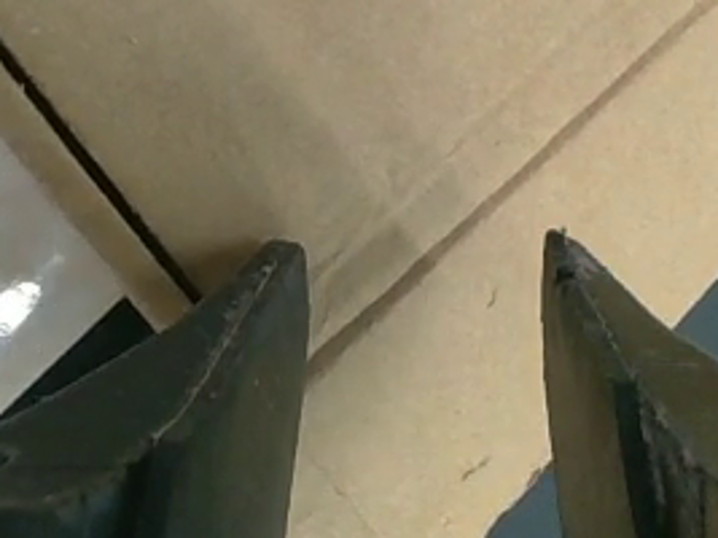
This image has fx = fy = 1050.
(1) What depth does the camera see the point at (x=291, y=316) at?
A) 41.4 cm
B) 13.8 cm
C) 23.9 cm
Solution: B
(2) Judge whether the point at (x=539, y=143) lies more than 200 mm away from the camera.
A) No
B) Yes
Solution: A
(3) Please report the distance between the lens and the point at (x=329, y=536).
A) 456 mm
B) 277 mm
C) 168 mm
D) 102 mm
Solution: C
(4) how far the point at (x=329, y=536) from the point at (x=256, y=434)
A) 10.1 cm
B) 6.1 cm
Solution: B
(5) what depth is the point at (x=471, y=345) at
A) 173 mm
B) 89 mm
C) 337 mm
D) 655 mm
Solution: A
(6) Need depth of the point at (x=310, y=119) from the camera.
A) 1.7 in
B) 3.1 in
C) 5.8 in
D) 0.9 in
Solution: C
